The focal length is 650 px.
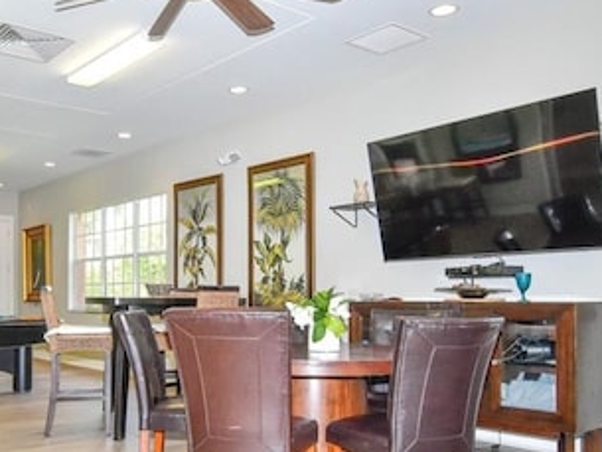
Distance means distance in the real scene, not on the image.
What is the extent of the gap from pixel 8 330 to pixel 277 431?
14.0 ft

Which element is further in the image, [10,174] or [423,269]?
[10,174]

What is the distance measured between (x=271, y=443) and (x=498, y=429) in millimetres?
2184

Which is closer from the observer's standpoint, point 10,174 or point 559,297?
point 559,297

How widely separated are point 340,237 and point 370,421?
2.99 m

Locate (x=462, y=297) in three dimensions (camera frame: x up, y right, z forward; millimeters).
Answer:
(-465, 995, 4355)

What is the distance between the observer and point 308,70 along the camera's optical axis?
17.0 ft

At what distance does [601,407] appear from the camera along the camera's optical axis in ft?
12.8

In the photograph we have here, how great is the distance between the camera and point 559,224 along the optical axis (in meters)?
4.27

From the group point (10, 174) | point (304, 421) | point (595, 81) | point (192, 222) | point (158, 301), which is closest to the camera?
point (304, 421)

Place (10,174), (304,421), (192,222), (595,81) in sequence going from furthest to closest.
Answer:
(10,174) → (192,222) → (595,81) → (304,421)

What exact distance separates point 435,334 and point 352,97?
3.48 metres

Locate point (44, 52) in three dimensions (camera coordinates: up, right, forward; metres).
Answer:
(1.23, -1.82, 4.53)

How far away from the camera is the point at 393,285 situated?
5.16 meters

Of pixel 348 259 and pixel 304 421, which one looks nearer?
pixel 304 421

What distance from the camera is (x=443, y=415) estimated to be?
97.5 inches

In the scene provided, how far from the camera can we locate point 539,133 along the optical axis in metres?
4.36

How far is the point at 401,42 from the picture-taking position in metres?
4.74

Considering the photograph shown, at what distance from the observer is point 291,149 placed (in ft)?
19.8

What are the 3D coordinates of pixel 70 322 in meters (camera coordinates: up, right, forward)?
(-1.35, -3.25, 8.72)

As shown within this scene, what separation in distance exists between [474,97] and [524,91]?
0.33 metres

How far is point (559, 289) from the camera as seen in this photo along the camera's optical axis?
435cm

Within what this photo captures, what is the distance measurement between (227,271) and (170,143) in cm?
177
